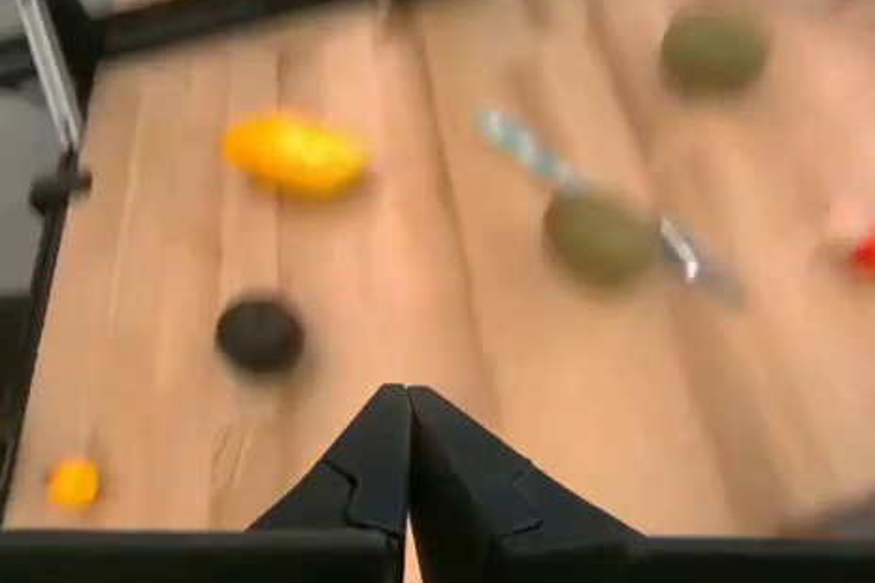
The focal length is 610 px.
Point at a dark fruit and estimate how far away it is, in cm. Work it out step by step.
Location: (259, 331)
Opposite edges: (230, 303), (294, 367)
Apparent size = √((294 - 230)² + (367 - 303)²) = 91 px
Physical size ≈ 5.7 cm
Depth = focal length × physical size / apparent size = 610 × 5.7 / 91 = 38.2 cm
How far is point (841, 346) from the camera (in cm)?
34.5
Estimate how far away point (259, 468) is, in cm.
38.4
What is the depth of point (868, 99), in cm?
41.9
